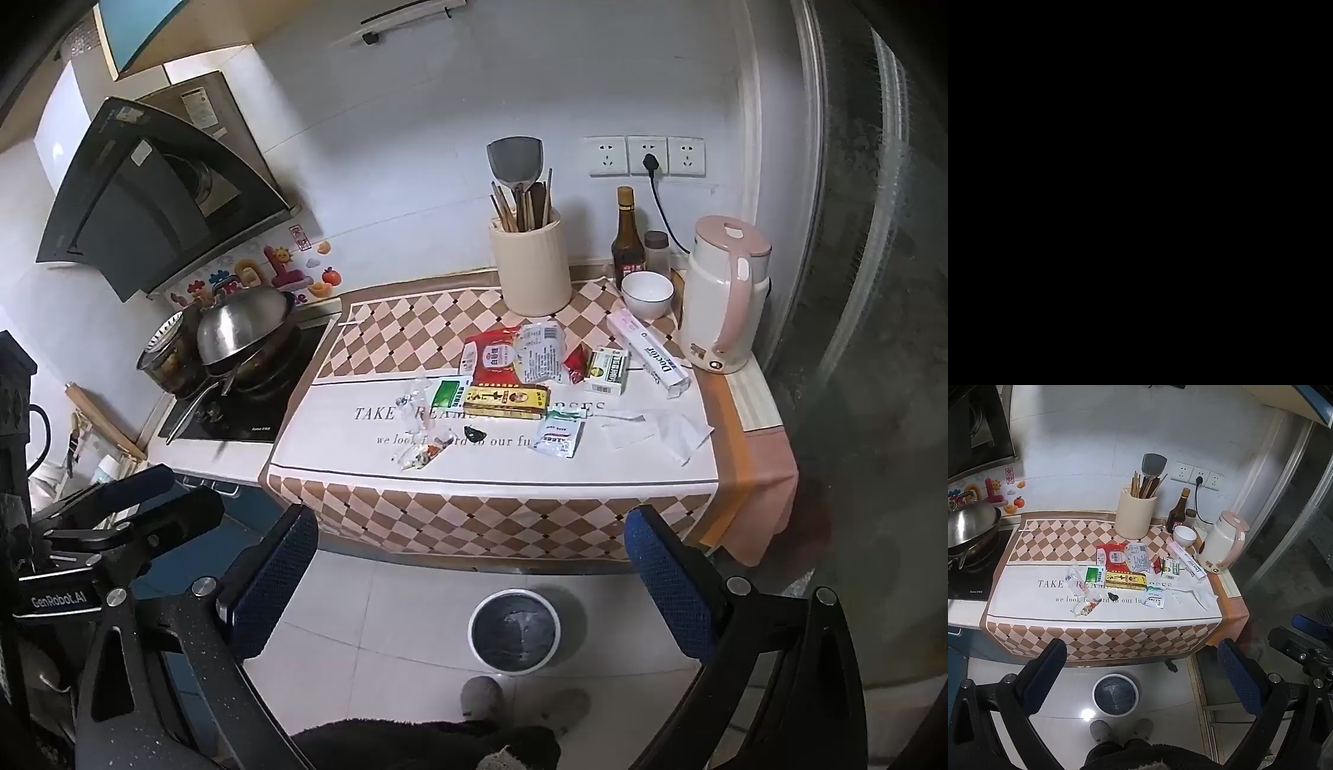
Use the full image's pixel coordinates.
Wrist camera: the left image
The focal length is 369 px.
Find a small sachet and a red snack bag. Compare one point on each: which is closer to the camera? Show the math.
Small sachet: pixel (555, 440), depth ≈ 57.8 cm
Red snack bag: pixel (495, 356), depth ≈ 72.8 cm
Depths: 57.8 < 72.8
Answer: small sachet
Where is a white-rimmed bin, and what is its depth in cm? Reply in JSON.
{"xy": [514, 631], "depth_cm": 100.4}
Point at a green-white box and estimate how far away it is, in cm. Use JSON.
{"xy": [609, 370], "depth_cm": 62.6}
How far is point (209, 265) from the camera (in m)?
0.941
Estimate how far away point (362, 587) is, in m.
1.175
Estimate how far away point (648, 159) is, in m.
0.573
